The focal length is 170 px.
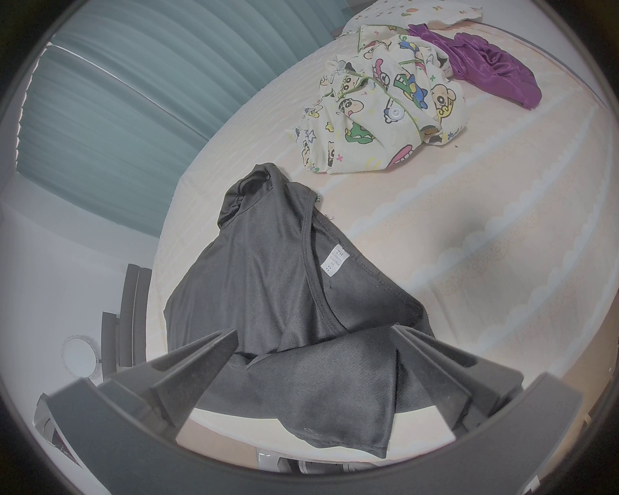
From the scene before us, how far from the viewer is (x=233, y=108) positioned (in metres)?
1.02

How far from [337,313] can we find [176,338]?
0.43m

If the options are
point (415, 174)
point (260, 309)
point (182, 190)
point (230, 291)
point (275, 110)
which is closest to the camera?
point (415, 174)

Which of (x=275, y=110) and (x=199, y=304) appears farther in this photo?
(x=275, y=110)

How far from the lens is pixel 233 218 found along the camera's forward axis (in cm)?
30.5

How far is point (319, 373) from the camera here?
127mm

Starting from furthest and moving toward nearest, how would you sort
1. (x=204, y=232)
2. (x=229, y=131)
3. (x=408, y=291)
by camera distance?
(x=229, y=131), (x=204, y=232), (x=408, y=291)

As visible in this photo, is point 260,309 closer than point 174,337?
Yes

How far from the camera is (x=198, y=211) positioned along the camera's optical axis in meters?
0.47

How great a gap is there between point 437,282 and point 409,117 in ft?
0.53

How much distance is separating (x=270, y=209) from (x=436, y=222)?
22.1 cm

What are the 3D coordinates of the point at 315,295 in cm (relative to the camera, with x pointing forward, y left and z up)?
(17.2, -0.7, -4.9)

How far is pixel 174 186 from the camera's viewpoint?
1.45 metres

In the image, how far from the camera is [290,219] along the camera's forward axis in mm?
207

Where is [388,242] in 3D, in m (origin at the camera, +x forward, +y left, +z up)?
(0.156, -0.079, 0.006)

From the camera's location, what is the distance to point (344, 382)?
0.385 feet

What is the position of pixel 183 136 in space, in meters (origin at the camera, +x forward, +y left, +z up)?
(1.071, 1.089, 0.969)

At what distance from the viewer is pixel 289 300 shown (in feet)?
0.59

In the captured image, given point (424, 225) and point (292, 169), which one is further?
point (292, 169)

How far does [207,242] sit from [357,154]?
36.4 cm

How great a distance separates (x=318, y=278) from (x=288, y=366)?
0.10 m

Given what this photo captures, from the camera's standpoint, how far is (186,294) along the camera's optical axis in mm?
343

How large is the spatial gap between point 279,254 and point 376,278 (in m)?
0.12
